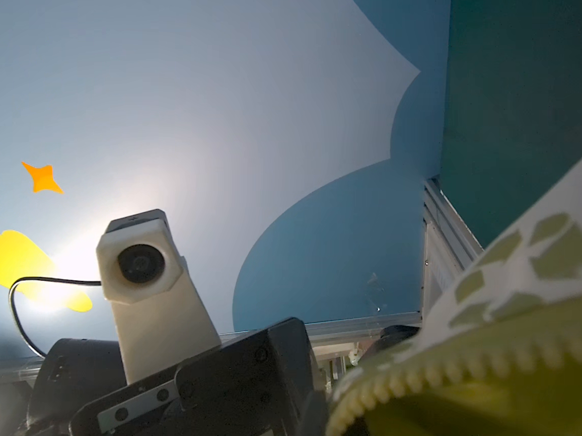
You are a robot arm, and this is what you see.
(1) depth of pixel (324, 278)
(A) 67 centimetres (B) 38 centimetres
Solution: (A)
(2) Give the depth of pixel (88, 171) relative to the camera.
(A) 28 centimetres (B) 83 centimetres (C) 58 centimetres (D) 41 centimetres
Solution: (C)
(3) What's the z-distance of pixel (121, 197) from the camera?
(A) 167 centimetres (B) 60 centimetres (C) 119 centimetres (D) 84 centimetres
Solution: (B)
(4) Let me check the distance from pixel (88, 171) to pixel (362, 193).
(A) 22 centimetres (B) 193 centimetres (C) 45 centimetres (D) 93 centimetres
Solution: (C)
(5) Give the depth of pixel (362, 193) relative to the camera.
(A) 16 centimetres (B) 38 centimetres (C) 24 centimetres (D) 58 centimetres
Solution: (D)
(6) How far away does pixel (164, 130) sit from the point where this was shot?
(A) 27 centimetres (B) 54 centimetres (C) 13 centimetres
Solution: (B)
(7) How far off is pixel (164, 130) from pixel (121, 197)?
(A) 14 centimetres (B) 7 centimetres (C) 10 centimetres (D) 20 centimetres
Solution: (A)
